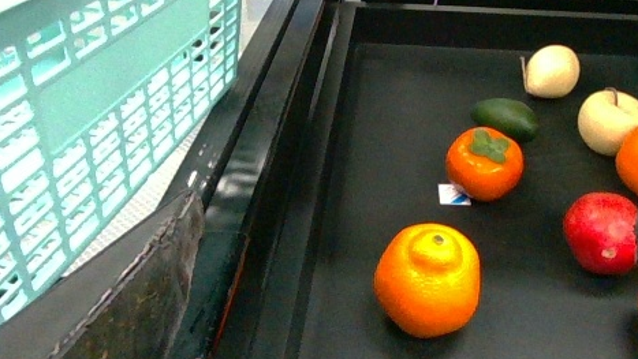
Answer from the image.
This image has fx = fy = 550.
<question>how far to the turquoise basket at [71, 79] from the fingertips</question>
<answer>Distance is 25.2 centimetres.</answer>
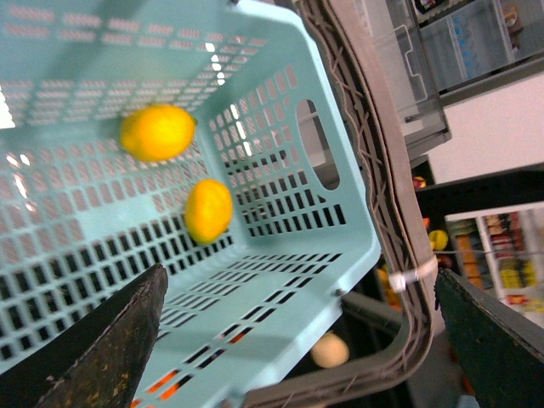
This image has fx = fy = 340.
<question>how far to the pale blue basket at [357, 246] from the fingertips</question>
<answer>Distance is 28.7 centimetres.</answer>
